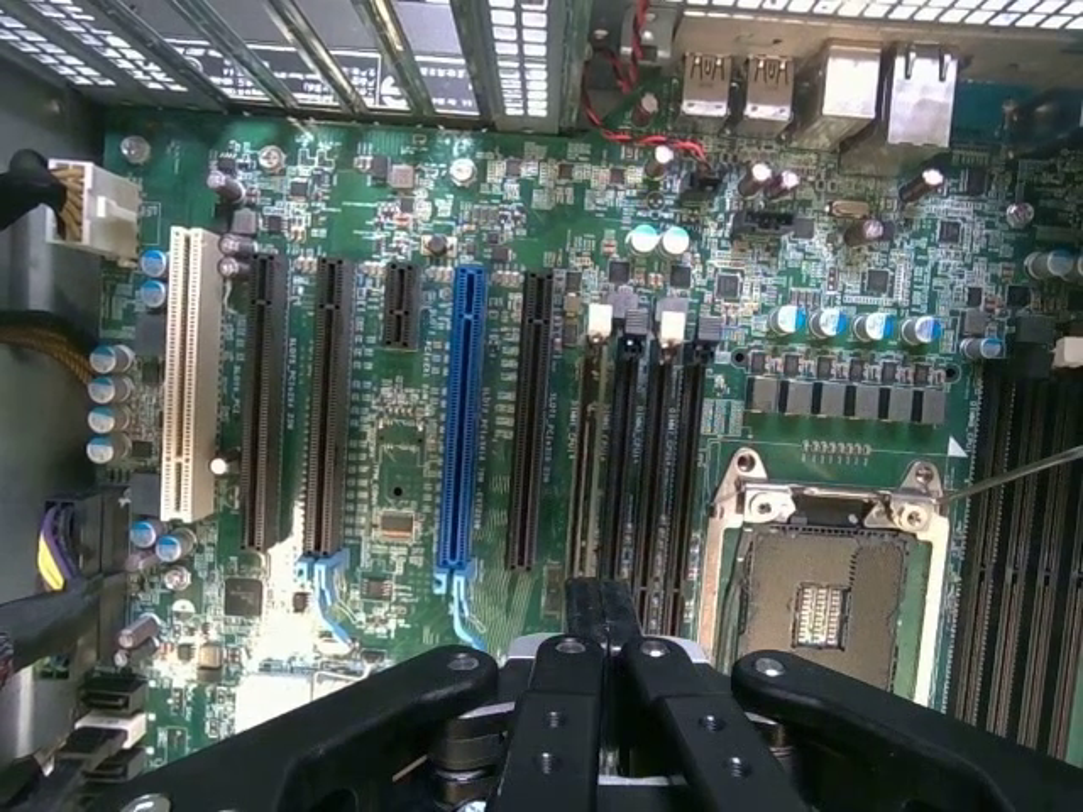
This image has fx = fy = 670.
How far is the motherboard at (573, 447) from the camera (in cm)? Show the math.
Real size: about 26.1 cm
Endpoints: (126, 437), (970, 456)
Size in the image = sqrt((970 - 126)^2 + (456 - 437)^2) = 844 px
Depth = focal length * real size / size in the image = 670 * 26.1 / 844 = 20.7 cm
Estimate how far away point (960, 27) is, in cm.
16.2
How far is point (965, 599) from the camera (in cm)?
20.8
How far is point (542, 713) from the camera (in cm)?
8.9
